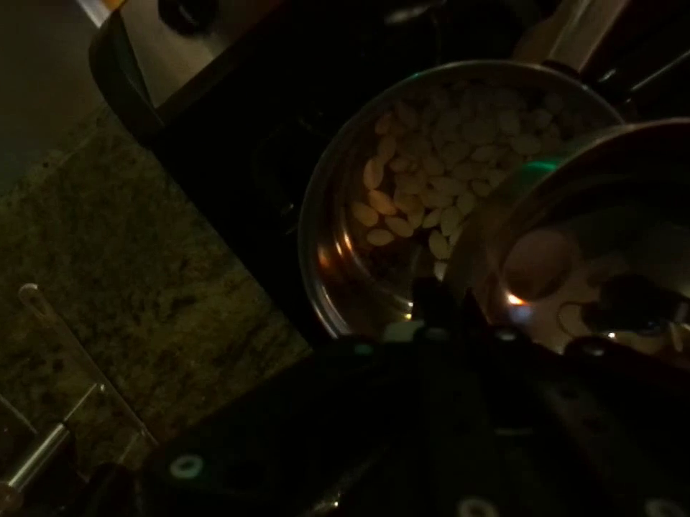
Camera-wise, the surface at [280, 321] or the pot at [327, 266], which is closer?
1) the pot at [327, 266]
2) the surface at [280, 321]
1
Quick one: depth of the surface at [216, 443]?
1) 6.3 cm
2) 9.0 cm
3) 4.5 cm
4) 12.8 cm
2
Camera-to-surface at [264, 417] range?
1) 44.1 cm
2) 9.7 cm
3) 4.5 cm
4) 20.7 cm
2
Give the depth of the surface at [154, 297] relative to the camera.
1) 25.8 cm
2) 46.6 cm
2
